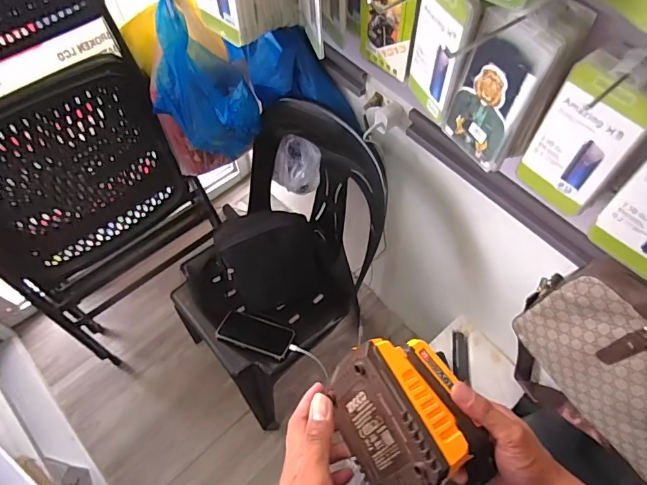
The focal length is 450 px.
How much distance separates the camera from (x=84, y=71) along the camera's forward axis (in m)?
1.01

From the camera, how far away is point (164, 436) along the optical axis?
4.359 ft

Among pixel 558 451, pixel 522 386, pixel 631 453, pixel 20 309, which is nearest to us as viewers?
pixel 631 453

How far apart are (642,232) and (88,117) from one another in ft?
3.53

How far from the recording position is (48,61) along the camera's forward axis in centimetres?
107.8

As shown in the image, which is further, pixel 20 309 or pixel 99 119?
pixel 20 309

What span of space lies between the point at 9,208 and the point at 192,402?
27.38 inches

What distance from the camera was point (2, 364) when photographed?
135.4cm

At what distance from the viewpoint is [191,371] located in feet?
4.49

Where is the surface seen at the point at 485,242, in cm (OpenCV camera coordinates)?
(32.1, 0.0, 85.3)

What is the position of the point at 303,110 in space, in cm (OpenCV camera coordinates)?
(-3.7, -27.5, 92.8)

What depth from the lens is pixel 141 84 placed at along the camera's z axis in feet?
3.51

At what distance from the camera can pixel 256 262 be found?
994 millimetres

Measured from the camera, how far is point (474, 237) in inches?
34.44

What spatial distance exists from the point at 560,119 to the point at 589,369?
0.39m

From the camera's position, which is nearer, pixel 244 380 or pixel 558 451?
pixel 558 451

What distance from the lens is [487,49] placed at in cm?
47.2

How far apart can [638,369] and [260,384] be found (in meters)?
0.74

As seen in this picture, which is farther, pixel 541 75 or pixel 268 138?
pixel 268 138

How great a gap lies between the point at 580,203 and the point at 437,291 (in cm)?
71.3

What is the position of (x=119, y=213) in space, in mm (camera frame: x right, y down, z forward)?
(-510, -75, 1183)

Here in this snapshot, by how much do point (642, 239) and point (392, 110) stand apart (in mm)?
472

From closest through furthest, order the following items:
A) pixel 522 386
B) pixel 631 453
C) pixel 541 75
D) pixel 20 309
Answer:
pixel 541 75 → pixel 631 453 → pixel 522 386 → pixel 20 309
